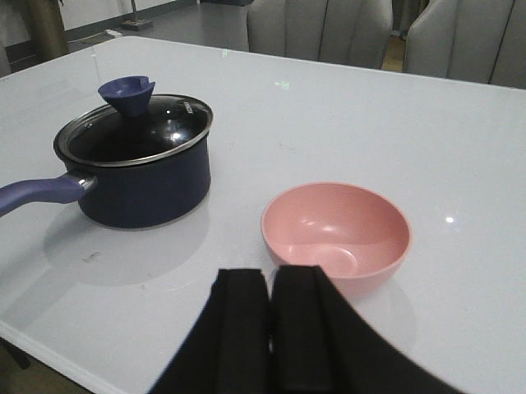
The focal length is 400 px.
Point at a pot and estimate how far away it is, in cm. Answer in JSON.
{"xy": [137, 168], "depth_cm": 40.3}
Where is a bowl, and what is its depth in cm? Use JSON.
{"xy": [340, 227], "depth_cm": 42.6}
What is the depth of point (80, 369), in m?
0.320
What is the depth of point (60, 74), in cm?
88.3
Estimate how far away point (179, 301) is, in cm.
37.3
